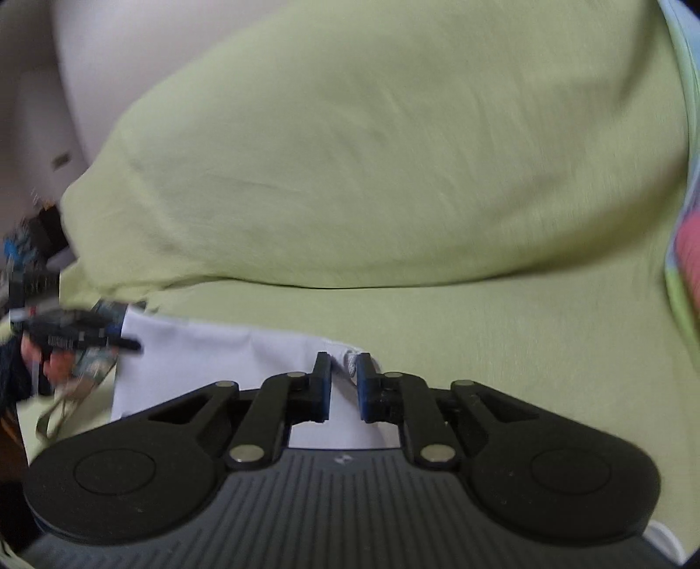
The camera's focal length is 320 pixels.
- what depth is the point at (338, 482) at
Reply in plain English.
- In camera coordinates, the point at (338, 482) has a depth of 52 mm.
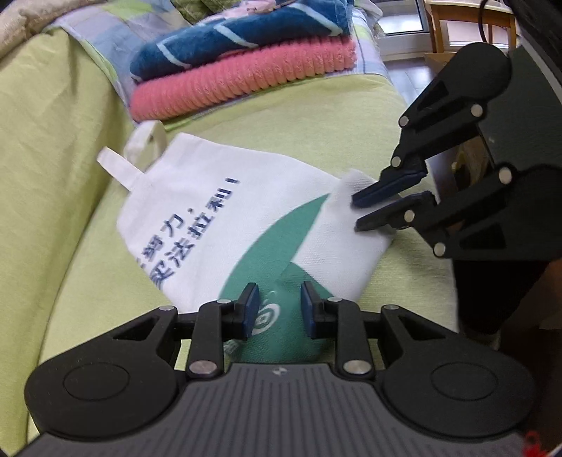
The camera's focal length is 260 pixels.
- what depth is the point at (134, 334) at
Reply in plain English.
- In camera coordinates, the point at (134, 334) has a depth of 78 mm.
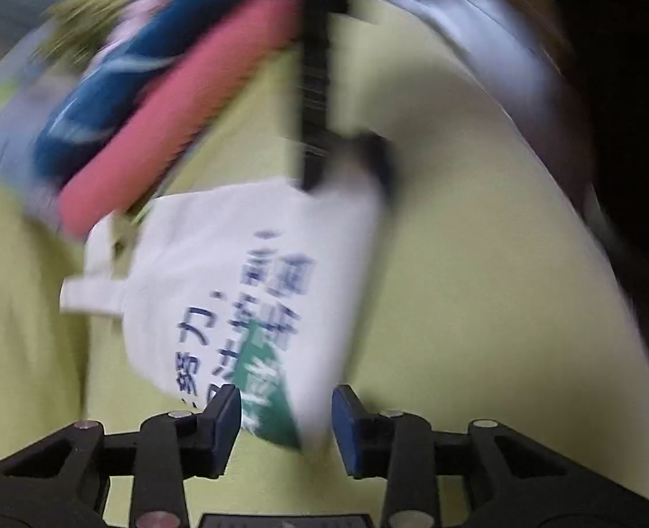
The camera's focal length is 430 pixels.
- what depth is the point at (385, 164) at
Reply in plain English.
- In camera coordinates, the point at (385, 164) has a depth of 234 mm.
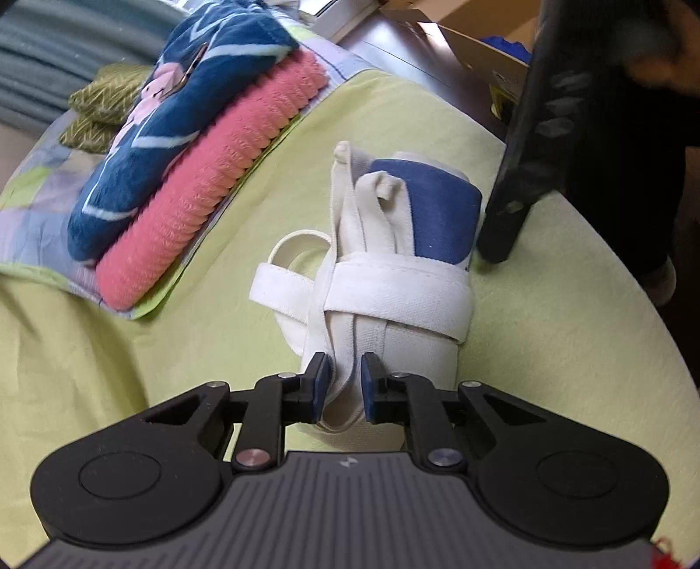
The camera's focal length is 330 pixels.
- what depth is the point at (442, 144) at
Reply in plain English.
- In camera coordinates, the point at (442, 144) has a depth of 237 mm.
